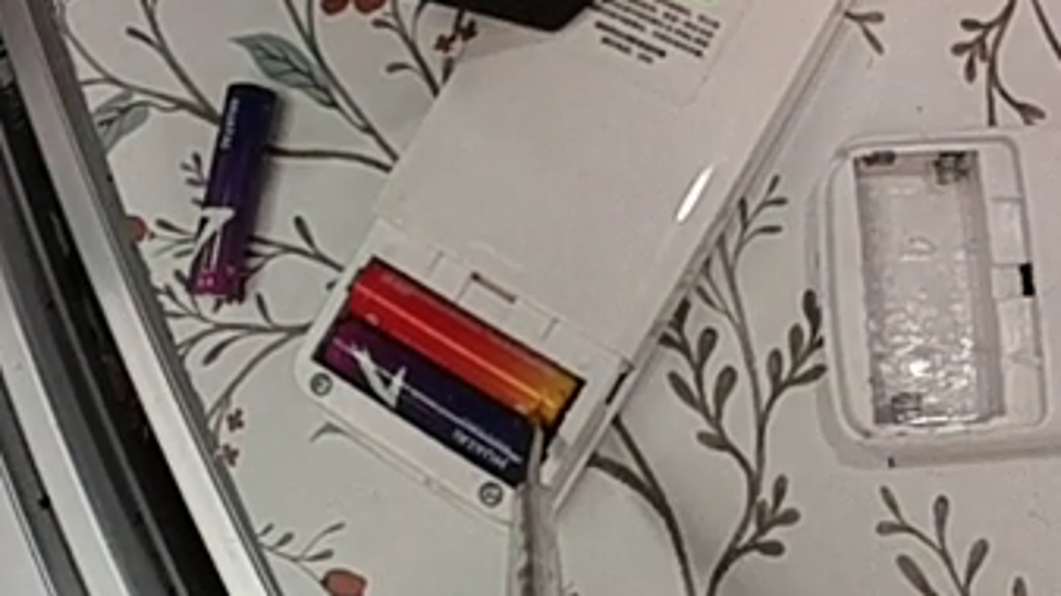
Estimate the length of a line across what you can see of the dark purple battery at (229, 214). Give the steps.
Real span ≈ 4.3 cm
Endpoints: (215, 295), (252, 85)
Span in pixels = √((252 − 215)² + (295 − 85)²) = 213 px
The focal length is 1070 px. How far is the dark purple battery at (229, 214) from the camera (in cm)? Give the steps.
Distance = focal length × real span ÷ span in pixels = 1070 × 4.3 ÷ 213 = 21.6 cm
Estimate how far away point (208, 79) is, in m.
0.217
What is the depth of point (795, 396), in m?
0.183
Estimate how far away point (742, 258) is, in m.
0.189
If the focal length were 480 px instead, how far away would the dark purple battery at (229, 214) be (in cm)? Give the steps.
Distance = focal length × real span ÷ span in pixels = 480 × 4.3 ÷ 213 = 9.7 cm
